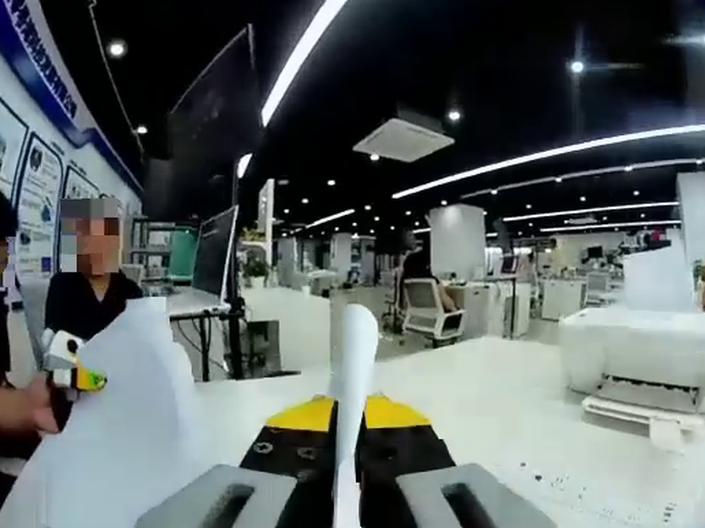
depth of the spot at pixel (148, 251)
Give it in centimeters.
413 centimetres
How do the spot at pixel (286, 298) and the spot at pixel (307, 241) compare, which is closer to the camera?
the spot at pixel (286, 298)
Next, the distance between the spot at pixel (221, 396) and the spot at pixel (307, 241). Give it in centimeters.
504 centimetres
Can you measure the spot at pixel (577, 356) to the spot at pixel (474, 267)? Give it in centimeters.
580 centimetres
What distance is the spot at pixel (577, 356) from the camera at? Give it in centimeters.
40 centimetres
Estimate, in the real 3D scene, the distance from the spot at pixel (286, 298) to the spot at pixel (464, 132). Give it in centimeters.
318 centimetres
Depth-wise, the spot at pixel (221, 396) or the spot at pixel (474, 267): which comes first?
the spot at pixel (221, 396)
